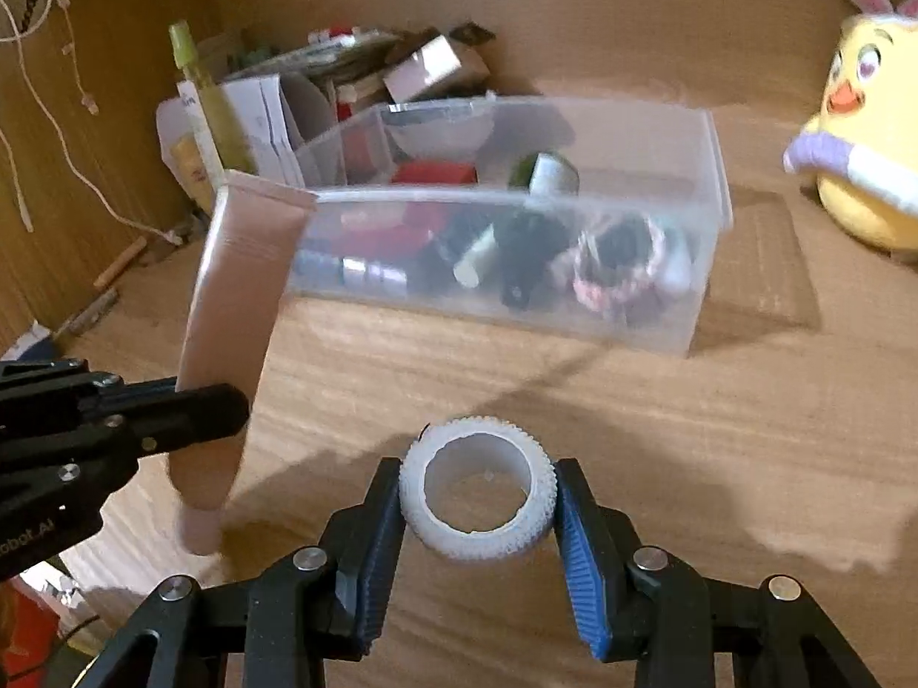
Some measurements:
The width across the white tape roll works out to 1.4 inches.
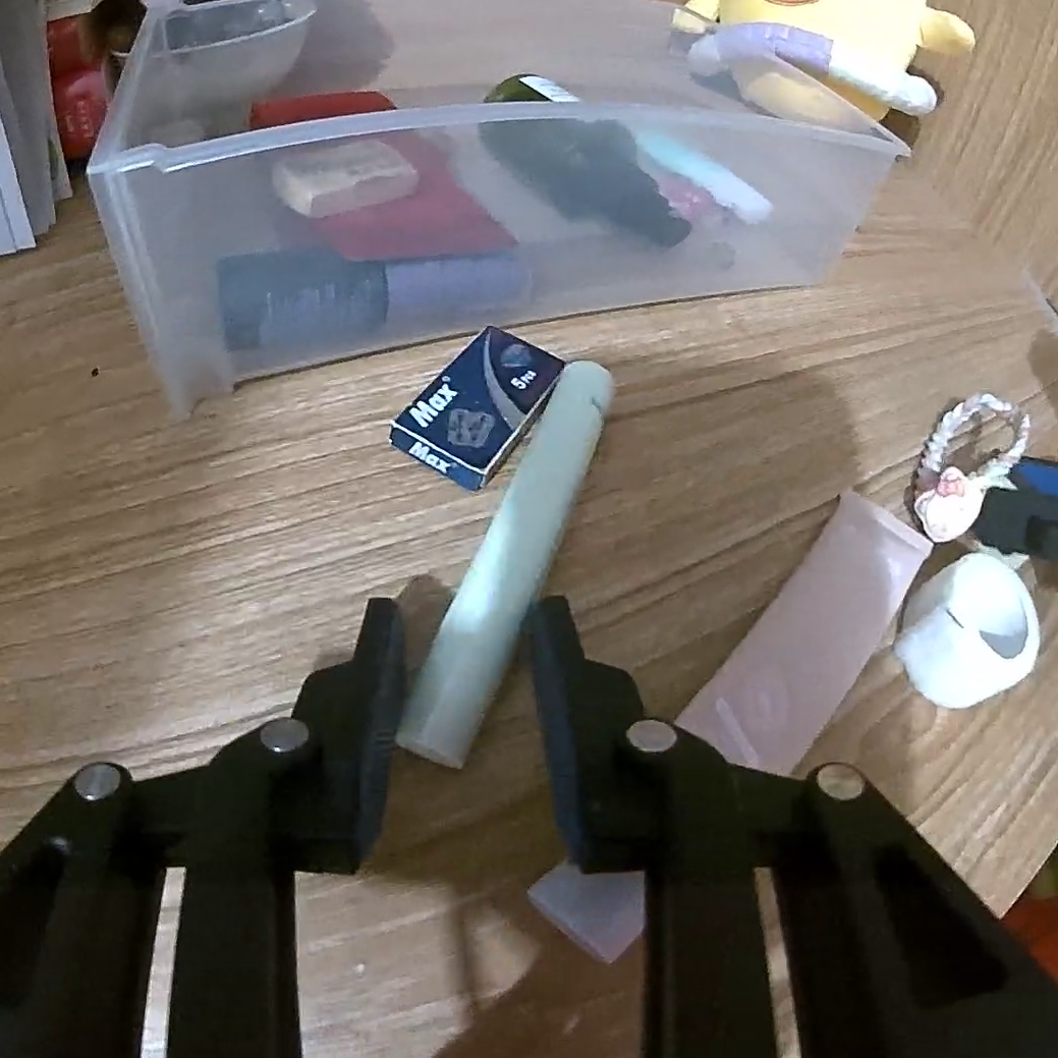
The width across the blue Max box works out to 1.1 inches.
